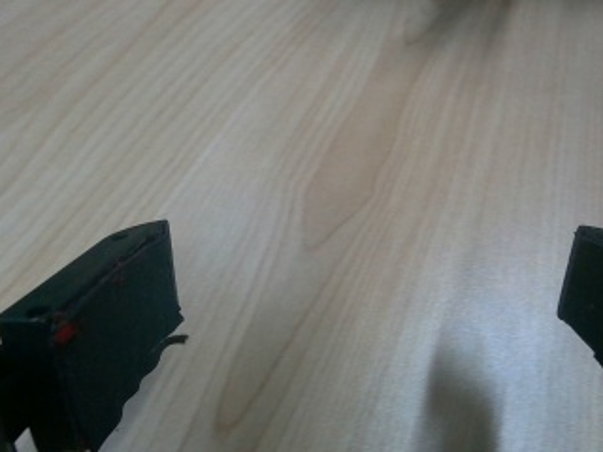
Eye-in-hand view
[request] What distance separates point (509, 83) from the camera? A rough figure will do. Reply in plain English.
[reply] Its depth is about 186 mm.
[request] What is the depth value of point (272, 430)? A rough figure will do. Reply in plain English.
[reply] About 106 mm.
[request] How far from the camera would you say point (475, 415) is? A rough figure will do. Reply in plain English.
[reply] About 107 mm from the camera.
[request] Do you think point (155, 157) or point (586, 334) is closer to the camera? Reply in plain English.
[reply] Point (586, 334) is nearer the lens.
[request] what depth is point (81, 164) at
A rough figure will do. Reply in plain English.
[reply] About 158 mm from the camera.
